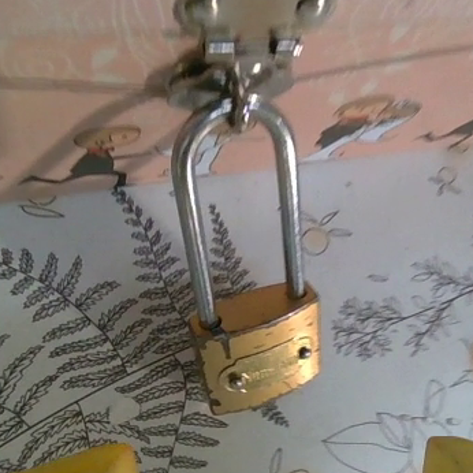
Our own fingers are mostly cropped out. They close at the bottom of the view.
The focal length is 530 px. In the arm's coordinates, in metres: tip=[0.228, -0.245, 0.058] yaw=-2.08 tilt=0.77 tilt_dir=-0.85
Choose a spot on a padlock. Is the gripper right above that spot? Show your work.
Padlock: at (256, 356)
Going straight down, the gripper lands at: (229, 453)
Error right in the image ~ 0.001 m
Error up in the image ~ 0.021 m
Image right, in the arm's axes = (cos(yaw), sin(yaw)) = (cos(-2.08), sin(-2.08)) = (-0.487, -0.873)
Image up, in the arm's axes = (-sin(yaw), cos(yaw)) = (0.873, -0.487)
Move = error right * image right + error up * image up = 0.001 * (-0.487, -0.873) + 0.021 * (0.873, -0.487) = (0.018, -0.011) m
Target = tip + move = (0.228, -0.245) + (0.018, -0.011) = (0.246, -0.256) m
Distance to move = sqrt(0.018**2 + (-0.011)**2) = 0.021 m
Lined up (within 0.02 m)? 0.021 >= 0.02, so no
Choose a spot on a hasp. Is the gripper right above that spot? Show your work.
Hasp: at (245, 6)
Going straight down, the gripper lands at: (229, 453)
Error right in the image ~ -0.015 m (measured in the arm's xy plane; from this camera angle, the point appears right of the landing spot)
Error up in the image ~ 0.062 m
Image right, in the arm's axes = (cos(yaw), sin(yaw)) = (cos(-2.08), sin(-2.08)) = (-0.487, -0.873)
Image up, in the arm's axes = (-sin(yaw), cos(yaw)) = (0.873, -0.487)
Move = error right * image right + error up * image up = -0.015 * (-0.487, -0.873) + 0.062 * (0.873, -0.487) = (0.061, -0.017) m
Target = tip + move = (0.228, -0.245) + (0.061, -0.017) = (0.289, -0.262) m
Distance to move = sqrt(0.061**2 + (-0.017)**2) = 0.063 m
Lined up (within 0.02 m)? 0.063 >= 0.02, so no
